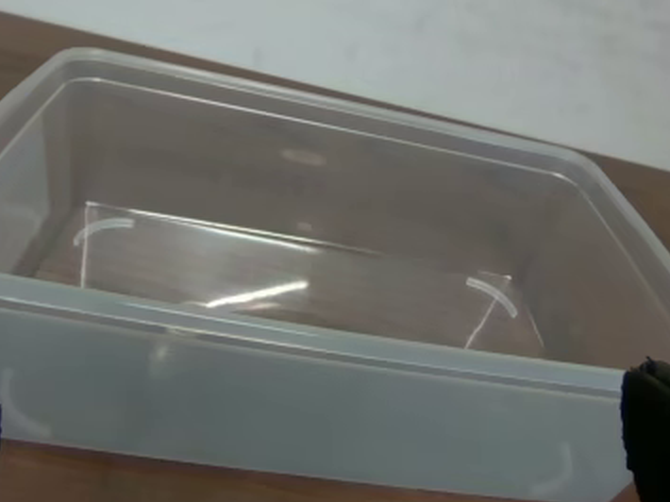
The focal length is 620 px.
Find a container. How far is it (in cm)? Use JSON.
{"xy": [261, 278], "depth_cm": 36.4}
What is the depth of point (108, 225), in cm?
37.0
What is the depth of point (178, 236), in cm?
37.7
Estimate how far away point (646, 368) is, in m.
0.090
